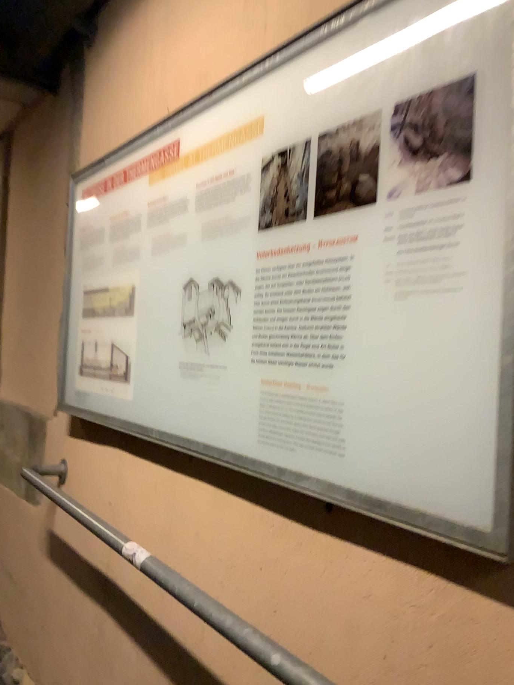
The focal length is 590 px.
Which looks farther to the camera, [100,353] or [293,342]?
[100,353]

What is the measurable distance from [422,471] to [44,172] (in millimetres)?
2733

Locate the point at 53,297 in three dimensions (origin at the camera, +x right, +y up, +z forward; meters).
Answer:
(-0.97, 0.21, 2.80)

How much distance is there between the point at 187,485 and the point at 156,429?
0.21 meters

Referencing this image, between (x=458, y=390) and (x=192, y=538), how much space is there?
2.91 ft

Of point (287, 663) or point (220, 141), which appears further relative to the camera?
point (220, 141)

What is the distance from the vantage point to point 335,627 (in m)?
1.03

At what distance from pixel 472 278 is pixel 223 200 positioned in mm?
734

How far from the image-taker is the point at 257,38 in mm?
1401

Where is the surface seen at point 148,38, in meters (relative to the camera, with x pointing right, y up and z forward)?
(-0.36, 0.99, 1.92)

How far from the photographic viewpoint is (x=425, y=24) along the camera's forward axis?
0.94 metres

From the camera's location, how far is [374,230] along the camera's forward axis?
3.29 ft

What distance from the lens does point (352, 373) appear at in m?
1.02

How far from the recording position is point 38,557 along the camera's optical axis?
8.40ft

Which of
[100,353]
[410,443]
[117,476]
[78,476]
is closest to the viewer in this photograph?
[410,443]

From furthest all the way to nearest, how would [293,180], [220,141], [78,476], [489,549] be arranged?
[78,476]
[220,141]
[293,180]
[489,549]

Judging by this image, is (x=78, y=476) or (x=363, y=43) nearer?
(x=363, y=43)

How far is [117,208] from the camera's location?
2011mm

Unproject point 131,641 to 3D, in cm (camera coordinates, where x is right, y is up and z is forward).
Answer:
(-36, -85, 169)

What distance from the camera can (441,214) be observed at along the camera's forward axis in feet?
2.93

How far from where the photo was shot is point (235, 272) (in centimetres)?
136

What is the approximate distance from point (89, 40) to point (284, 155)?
161 cm

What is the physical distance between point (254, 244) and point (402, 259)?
444 mm
